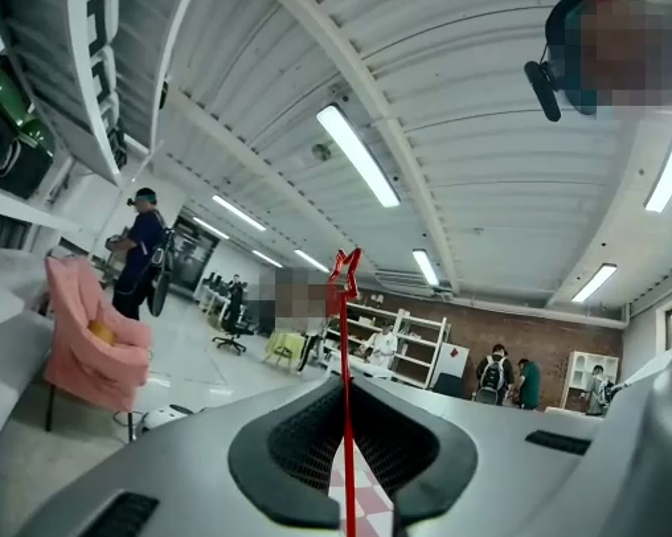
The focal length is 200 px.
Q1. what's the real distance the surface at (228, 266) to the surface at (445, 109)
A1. 5.7 meters

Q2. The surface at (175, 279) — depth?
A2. 4.4 meters

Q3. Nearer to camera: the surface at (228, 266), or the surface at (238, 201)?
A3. the surface at (238, 201)

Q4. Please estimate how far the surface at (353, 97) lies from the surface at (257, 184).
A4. 2.5 meters

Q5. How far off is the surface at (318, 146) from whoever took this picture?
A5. 1.7 meters

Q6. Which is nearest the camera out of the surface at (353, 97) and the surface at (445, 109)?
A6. the surface at (445, 109)

